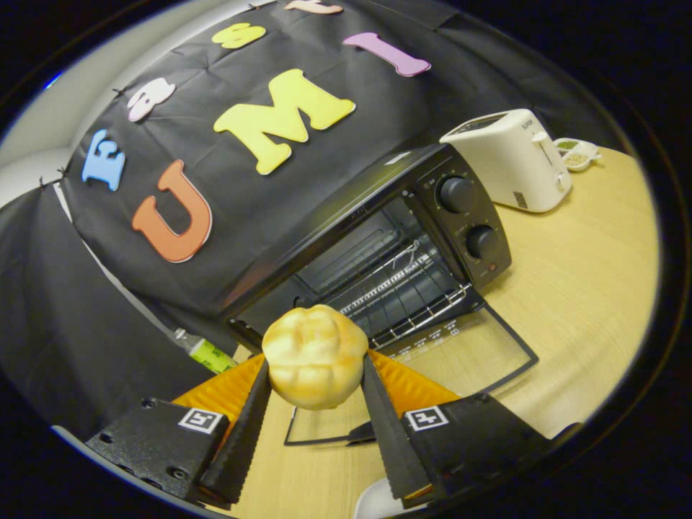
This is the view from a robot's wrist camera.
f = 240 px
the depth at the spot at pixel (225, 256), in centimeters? 61.7
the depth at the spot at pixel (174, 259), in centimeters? 61.6
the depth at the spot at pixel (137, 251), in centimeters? 59.9
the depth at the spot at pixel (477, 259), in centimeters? 21.7
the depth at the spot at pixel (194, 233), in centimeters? 60.3
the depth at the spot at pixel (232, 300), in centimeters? 23.5
